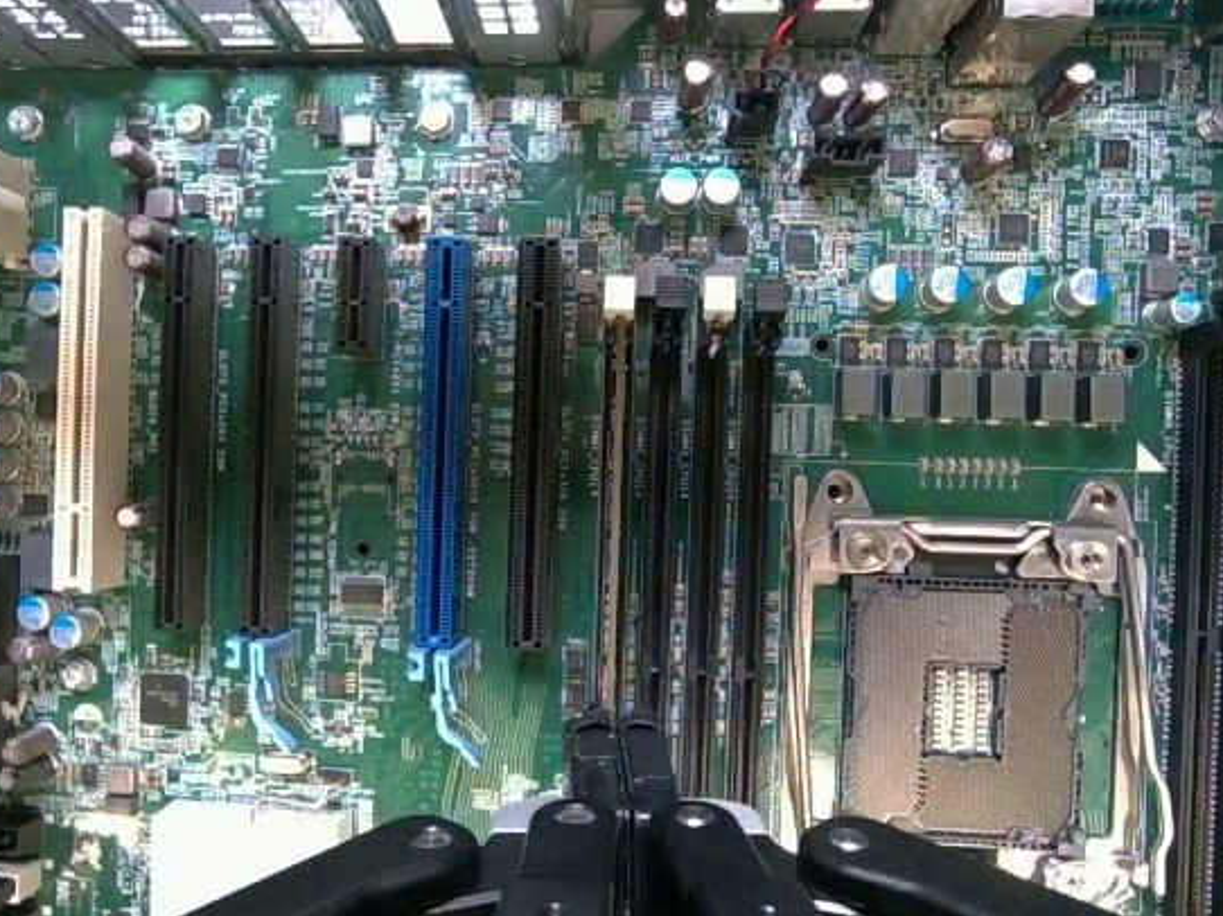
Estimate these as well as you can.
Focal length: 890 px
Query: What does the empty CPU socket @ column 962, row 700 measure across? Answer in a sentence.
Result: Width-wise, the empty CPU socket @ column 962, row 700 comes in at 4.8 cm.
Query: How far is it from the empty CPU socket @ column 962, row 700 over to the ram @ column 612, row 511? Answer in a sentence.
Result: In the real scene, the empty CPU socket @ column 962, row 700 and the ram @ column 612, row 511 are separated by 8.7 cm, point to point.
